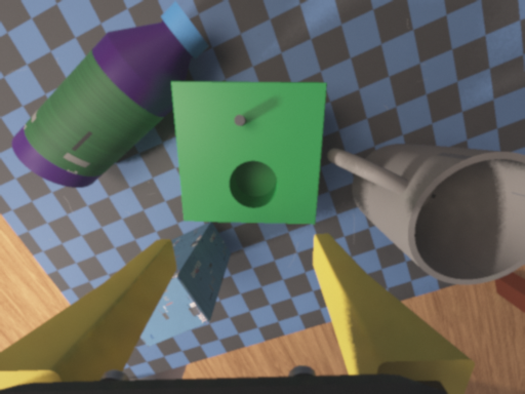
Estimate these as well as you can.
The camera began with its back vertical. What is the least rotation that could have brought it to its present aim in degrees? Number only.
73
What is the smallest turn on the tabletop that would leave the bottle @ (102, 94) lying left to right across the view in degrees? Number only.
38
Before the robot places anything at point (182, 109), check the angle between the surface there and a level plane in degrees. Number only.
0
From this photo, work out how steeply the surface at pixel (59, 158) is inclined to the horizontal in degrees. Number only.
25
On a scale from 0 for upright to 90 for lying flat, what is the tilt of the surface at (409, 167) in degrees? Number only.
0
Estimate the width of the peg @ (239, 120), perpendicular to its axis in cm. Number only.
0.6
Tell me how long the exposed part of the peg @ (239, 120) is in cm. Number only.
0.9
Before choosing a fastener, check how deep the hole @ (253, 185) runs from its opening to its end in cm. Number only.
2.7
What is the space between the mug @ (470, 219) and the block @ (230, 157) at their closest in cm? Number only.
0.9
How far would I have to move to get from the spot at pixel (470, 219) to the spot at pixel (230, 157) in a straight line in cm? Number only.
17.6
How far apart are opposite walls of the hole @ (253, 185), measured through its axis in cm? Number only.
3.1
